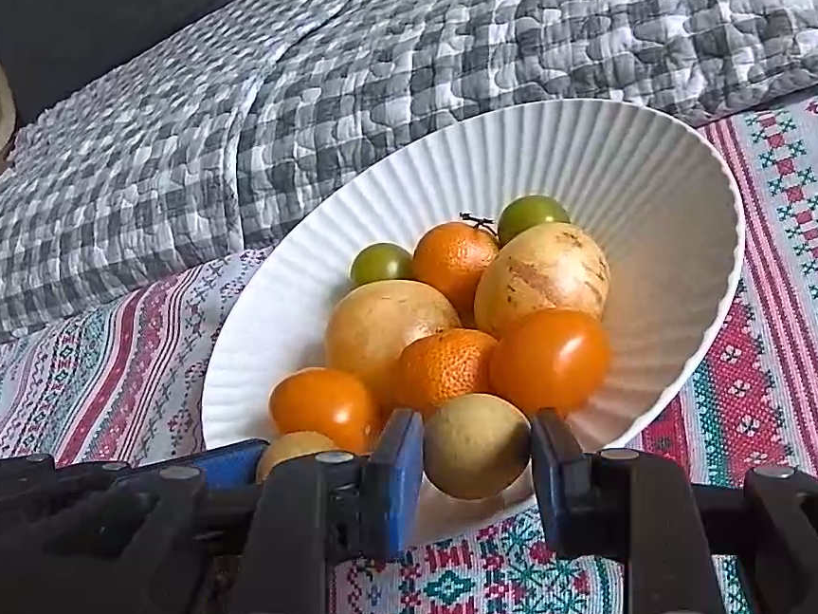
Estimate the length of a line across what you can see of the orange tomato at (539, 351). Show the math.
Real size ≈ 3.2 cm
Edge pixels: (505, 331), (599, 387)
Size in pixels = √((599 - 505)² + (387 - 331)²) = 109 px
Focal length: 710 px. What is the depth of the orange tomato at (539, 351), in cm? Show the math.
Distance = focal length × real size / size in pixels = 710 × 3.2 / 109 = 20.8 cm
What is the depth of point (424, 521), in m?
0.18
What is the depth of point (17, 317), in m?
0.48
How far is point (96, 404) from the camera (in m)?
0.36
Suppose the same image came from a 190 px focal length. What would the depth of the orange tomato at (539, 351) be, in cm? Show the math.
Distance = focal length × real size / size in pixels = 190 × 3.2 / 109 = 5.6 cm
